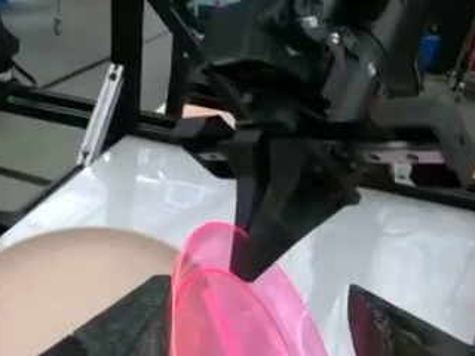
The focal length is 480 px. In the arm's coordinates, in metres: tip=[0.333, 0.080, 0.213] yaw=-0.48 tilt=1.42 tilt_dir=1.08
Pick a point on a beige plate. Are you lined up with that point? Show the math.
Beige plate: pixel (45, 287)
Where the gripper would land if lowered straight down: below the picture
Offset right in the picture ~ -0.131 m
Offset up in the picture ~ 0.228 m
Picture right, in the arm's axes = (cos(yaw), sin(yaw)) = (cos(-0.48), sin(-0.48)) = (0.887, -0.462)
Picture up, in the arm's axes = (-sin(yaw), cos(yaw)) = (0.462, 0.887)
Move = offset right * picture right + offset up * picture up = -0.131 * (0.887, -0.462) + 0.228 * (0.462, 0.887) = (-0.011, 0.263) m
Target = tip + move = (0.333, 0.080) + (-0.011, 0.263) = (0.322, 0.343) m
Distance to move = sqrt((-0.011)**2 + 0.263**2) = 0.263 m
Lined up (within 0.02 m)? 0.263 >= 0.02, so no
